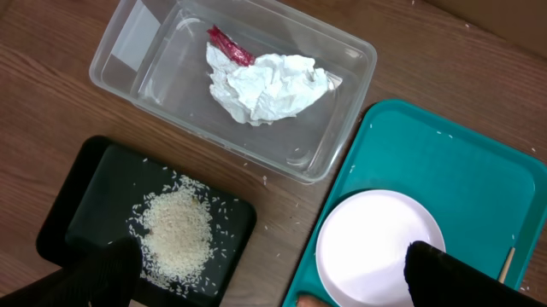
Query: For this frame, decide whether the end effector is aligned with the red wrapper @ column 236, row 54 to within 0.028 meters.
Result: no
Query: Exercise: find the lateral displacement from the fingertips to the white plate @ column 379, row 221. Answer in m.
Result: right: 0.157 meters
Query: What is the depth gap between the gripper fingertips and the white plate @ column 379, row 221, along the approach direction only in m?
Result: 0.259 meters
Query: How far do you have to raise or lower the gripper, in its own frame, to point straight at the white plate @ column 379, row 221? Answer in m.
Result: down: 0.202 meters
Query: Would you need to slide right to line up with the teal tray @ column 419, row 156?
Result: yes
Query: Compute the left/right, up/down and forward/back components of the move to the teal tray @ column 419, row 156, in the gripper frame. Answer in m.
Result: right: 0.223 meters / down: 0.119 meters / forward: 0.311 meters
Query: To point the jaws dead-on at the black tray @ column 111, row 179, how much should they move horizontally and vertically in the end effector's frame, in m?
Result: left: 0.250 meters / down: 0.149 meters
